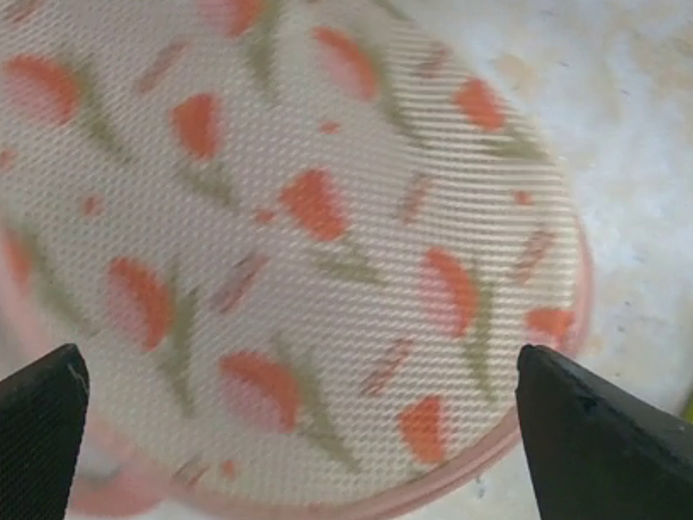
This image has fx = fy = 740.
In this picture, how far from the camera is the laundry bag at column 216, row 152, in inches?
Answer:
8.9 inches
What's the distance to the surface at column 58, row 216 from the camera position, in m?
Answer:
0.227 meters
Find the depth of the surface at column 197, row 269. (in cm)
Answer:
22.4 centimeters
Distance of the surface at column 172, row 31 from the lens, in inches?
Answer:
9.3 inches
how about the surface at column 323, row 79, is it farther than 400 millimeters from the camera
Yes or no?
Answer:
No
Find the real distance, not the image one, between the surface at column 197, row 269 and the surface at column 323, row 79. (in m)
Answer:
0.073 meters
